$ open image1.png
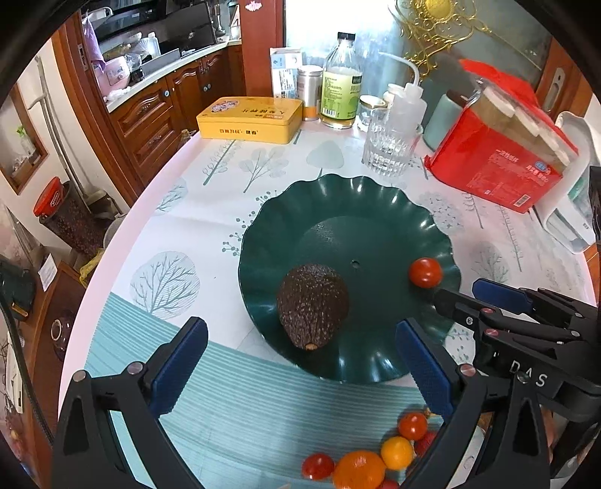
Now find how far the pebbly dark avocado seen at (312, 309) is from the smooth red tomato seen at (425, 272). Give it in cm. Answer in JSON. {"estimate_cm": 13.4}
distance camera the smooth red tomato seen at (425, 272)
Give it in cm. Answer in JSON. {"estimate_cm": 21.5}
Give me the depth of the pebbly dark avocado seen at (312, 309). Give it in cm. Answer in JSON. {"estimate_cm": 16.6}
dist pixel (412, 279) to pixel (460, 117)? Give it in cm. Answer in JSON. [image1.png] {"estimate_cm": 24.9}
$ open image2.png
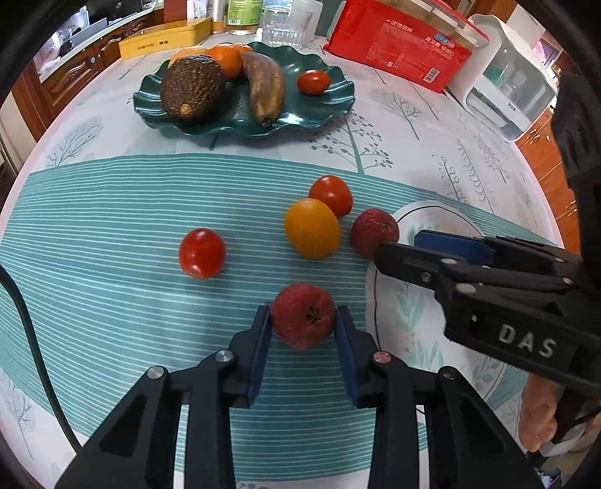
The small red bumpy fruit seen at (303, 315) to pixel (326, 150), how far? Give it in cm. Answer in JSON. {"estimate_cm": 14.9}
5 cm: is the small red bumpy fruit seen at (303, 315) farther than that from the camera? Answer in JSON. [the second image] {"estimate": true}
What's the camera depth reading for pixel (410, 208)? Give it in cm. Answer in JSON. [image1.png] {"estimate_cm": 26.9}
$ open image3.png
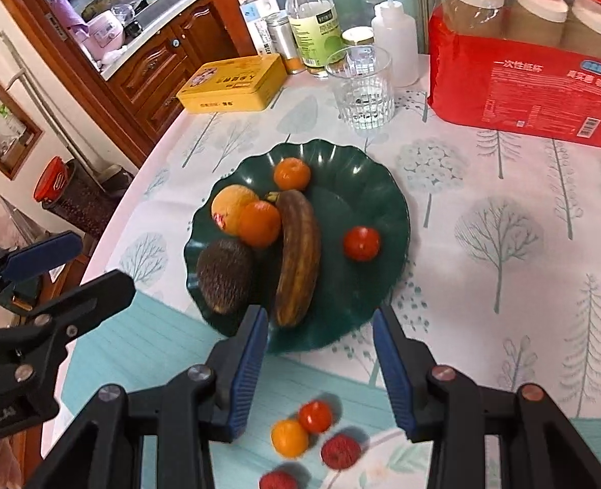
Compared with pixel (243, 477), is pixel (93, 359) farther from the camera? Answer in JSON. {"estimate": true}
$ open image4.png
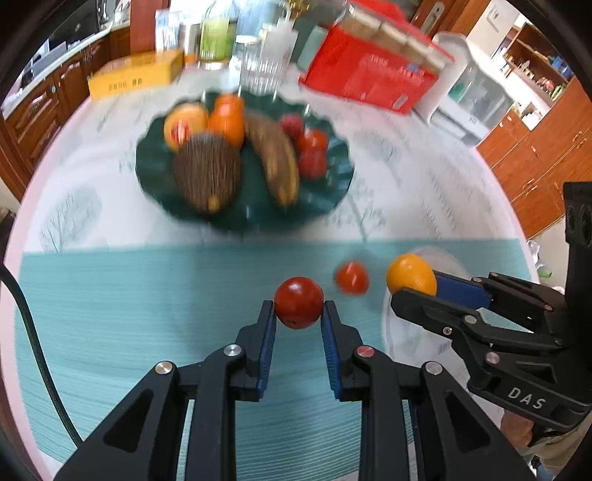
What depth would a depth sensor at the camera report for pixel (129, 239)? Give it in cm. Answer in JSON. {"estimate_cm": 16.5}
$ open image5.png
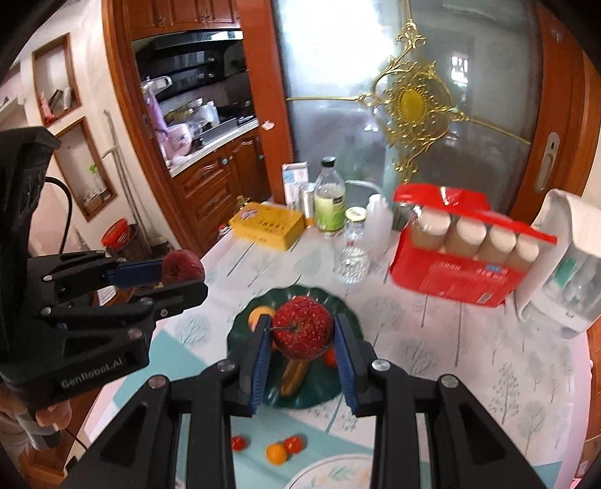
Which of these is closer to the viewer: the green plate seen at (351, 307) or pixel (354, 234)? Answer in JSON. {"estimate": "green plate seen at (351, 307)"}
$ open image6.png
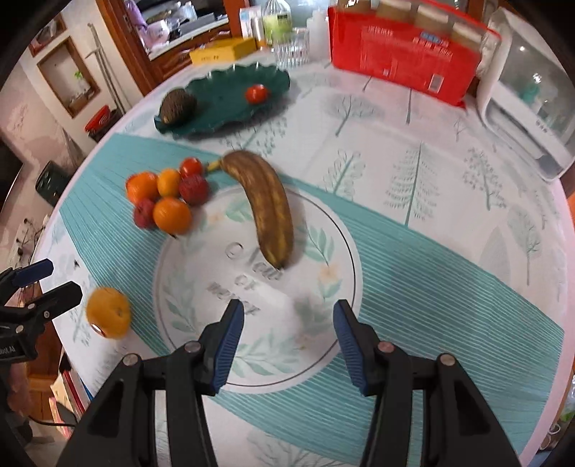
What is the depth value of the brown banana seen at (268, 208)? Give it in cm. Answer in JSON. {"estimate_cm": 18.0}
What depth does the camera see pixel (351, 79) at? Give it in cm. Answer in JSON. {"estimate_cm": 31.4}
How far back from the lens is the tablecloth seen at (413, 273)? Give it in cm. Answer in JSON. {"estimate_cm": 17.8}
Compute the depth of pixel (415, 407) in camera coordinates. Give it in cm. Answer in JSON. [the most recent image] {"estimate_cm": 13.1}
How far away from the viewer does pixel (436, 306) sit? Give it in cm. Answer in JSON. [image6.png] {"estimate_cm": 16.4}
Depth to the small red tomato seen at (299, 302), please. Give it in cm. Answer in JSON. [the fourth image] {"estimate_cm": 11.1}
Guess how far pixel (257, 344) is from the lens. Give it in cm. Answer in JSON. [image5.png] {"estimate_cm": 9.1}
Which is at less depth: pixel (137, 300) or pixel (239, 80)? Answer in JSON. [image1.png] {"estimate": "pixel (137, 300)"}
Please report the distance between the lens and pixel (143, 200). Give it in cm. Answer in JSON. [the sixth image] {"estimate_cm": 20.6}
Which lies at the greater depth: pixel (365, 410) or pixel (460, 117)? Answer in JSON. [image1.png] {"estimate": "pixel (460, 117)"}
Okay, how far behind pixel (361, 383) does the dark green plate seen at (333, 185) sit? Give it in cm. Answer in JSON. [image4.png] {"estimate_cm": 16.4}
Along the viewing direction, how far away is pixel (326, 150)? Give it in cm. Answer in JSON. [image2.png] {"estimate_cm": 19.0}
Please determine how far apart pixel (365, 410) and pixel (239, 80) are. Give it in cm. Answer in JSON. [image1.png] {"estimate_cm": 213.9}
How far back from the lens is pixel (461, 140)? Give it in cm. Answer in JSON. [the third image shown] {"estimate_cm": 33.0}
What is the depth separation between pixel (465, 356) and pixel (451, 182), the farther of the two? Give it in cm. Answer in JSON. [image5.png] {"estimate_cm": 14.2}
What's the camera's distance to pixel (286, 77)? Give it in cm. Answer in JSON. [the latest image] {"estimate_cm": 28.6}
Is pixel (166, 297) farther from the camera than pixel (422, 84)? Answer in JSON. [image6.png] {"estimate": false}
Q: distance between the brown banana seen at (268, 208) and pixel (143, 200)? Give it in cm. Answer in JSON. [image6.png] {"estimate_cm": 15.1}
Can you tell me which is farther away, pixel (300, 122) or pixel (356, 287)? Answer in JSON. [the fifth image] {"estimate": "pixel (300, 122)"}
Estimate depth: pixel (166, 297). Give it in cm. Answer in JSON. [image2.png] {"estimate_cm": 12.0}
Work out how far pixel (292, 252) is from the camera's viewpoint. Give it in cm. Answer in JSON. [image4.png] {"estimate_cm": 20.3}
